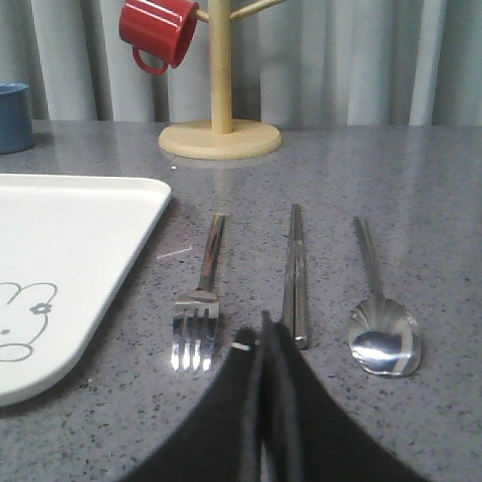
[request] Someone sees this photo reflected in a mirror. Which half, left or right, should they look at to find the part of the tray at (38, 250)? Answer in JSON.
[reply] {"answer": "right"}
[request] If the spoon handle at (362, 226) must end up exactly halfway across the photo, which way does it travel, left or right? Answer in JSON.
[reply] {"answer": "left"}
